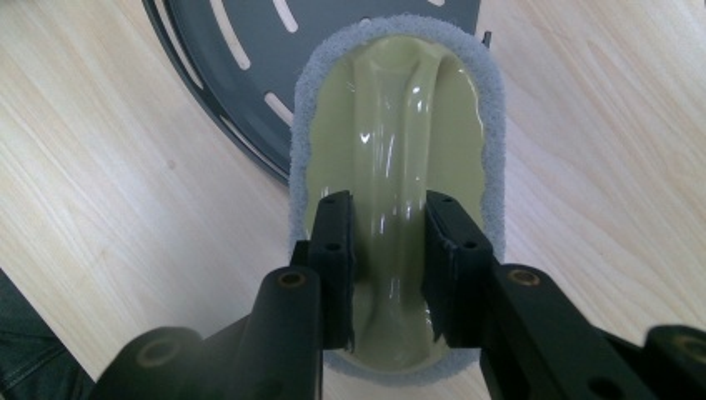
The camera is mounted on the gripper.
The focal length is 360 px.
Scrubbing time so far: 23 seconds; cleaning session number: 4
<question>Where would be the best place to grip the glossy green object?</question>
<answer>By its raised central ridge</answer>
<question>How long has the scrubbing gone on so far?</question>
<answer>The scrubbing has gone on for 23 seconds so far.</answer>
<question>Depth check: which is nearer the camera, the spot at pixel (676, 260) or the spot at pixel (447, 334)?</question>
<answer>spot at pixel (447, 334)</answer>
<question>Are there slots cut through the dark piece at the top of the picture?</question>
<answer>Yes, several slots</answer>
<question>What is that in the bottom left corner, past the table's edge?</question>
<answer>Dark fabric, like jeans</answer>
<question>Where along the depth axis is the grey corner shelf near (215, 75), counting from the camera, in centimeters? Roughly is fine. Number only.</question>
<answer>24</answer>
